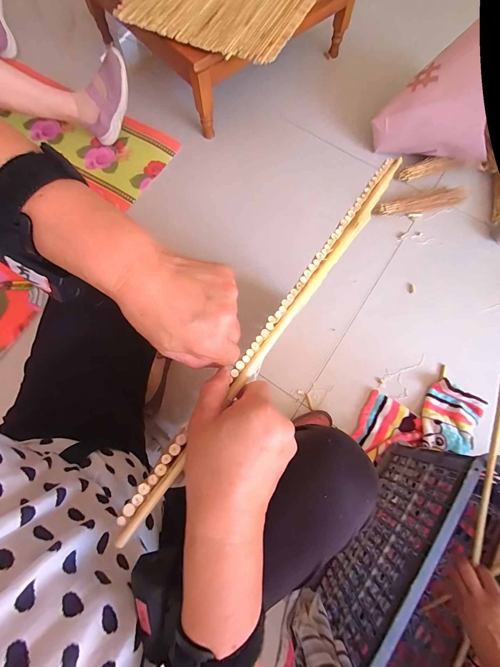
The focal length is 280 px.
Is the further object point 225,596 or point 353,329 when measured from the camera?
point 353,329

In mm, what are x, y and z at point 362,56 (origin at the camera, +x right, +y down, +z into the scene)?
(453, -1115, 1126)

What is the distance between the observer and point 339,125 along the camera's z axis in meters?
1.30

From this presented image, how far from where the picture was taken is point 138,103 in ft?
3.56

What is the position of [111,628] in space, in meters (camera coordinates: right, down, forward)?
(-0.096, 0.205, 0.194)

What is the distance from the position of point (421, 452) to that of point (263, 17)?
116.5 cm

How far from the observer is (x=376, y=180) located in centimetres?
33.2

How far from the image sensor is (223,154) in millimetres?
975

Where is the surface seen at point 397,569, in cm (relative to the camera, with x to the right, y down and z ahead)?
(22.9, 36.5, 43.2)

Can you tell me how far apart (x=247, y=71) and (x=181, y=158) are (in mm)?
444

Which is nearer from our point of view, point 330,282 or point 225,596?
point 225,596

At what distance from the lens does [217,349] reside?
221mm

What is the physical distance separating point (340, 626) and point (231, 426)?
508mm

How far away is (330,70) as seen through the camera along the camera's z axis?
3.703 ft

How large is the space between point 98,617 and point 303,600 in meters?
0.49

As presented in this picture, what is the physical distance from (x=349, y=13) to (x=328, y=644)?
1693mm

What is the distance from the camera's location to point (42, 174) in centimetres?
17.5

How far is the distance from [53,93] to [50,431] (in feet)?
3.24

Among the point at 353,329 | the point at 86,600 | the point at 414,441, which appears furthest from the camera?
the point at 353,329

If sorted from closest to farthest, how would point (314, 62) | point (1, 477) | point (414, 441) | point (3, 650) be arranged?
point (3, 650), point (1, 477), point (414, 441), point (314, 62)

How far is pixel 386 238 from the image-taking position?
0.84 m

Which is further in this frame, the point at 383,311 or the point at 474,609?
the point at 383,311

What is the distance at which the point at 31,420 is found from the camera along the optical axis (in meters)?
0.38
